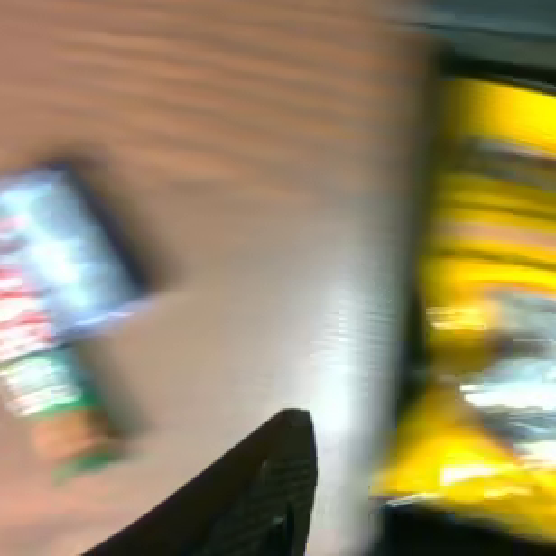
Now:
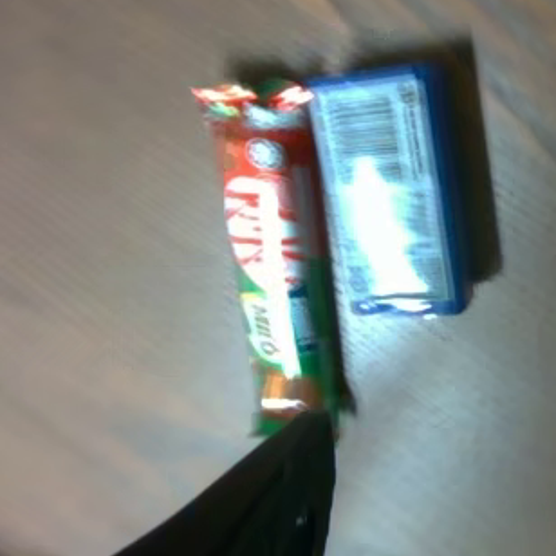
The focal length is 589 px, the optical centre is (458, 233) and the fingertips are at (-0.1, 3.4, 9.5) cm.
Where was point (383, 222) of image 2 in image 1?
[61, 265]
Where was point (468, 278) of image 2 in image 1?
[143, 285]
